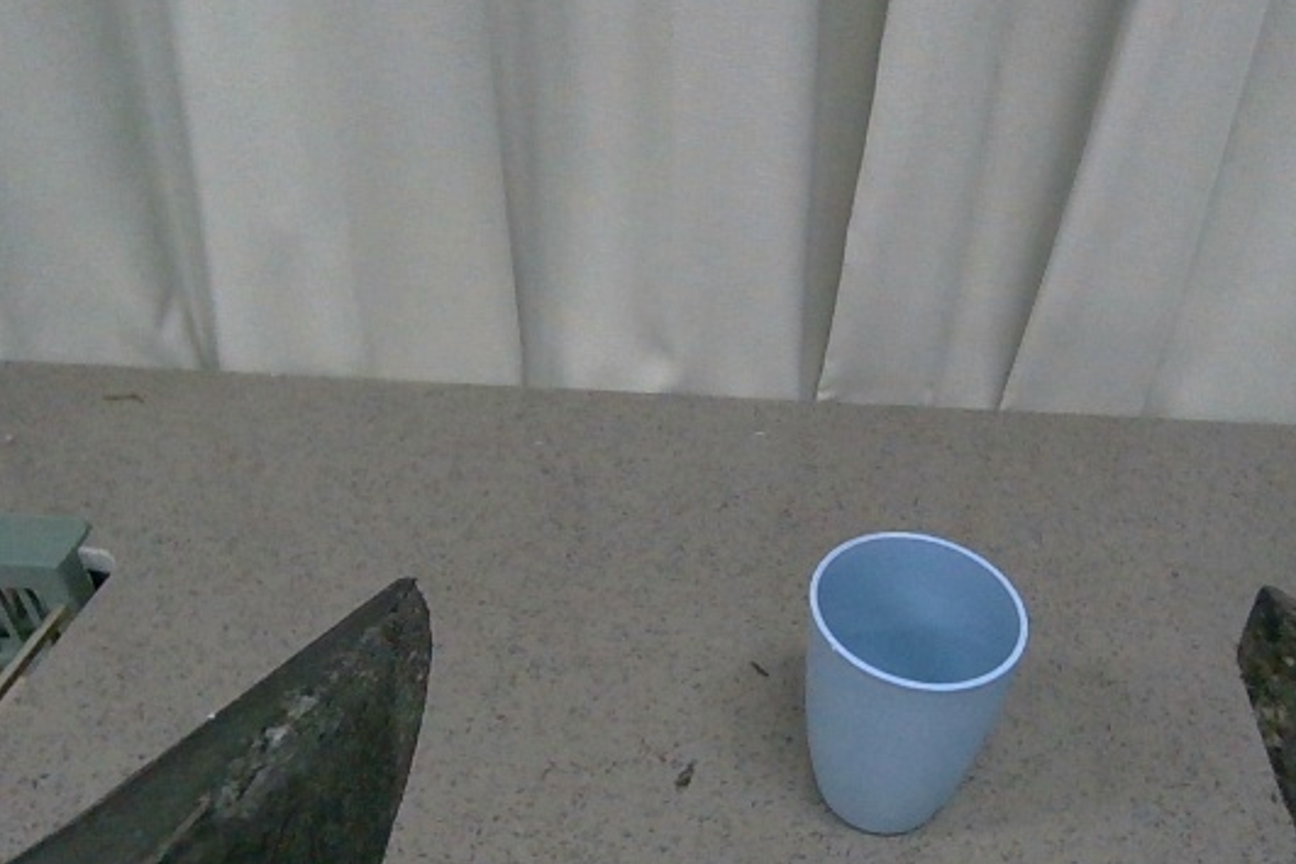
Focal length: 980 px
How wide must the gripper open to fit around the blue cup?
71 millimeters

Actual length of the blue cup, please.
113 millimeters

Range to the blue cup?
400 millimeters

